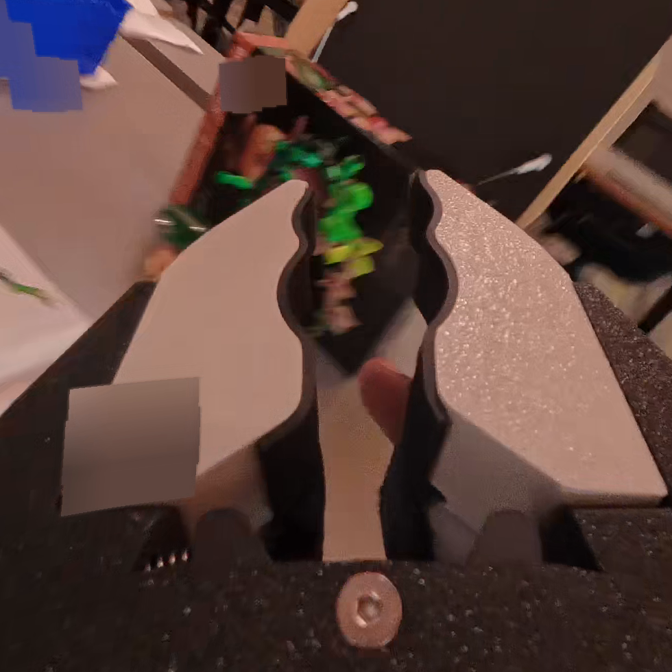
**Question:** Which has the larger distance to the camera, point (548, 91) or point (644, 471)?
A) point (644, 471) B) point (548, 91)
**Answer:** B) point (548, 91)

**Question:** Which has the larger distance to the camera, point (47, 337) or point (379, 643)?
A) point (47, 337) B) point (379, 643)
**Answer:** A) point (47, 337)

**Question:** Which has the larger distance to the camera, point (581, 358) or point (354, 425)?
A) point (354, 425) B) point (581, 358)
**Answer:** A) point (354, 425)

**Question:** In the actual world, point (47, 337) is how far from point (379, 643)?
A) 0.391m B) 0.727m
**Answer:** A) 0.391m

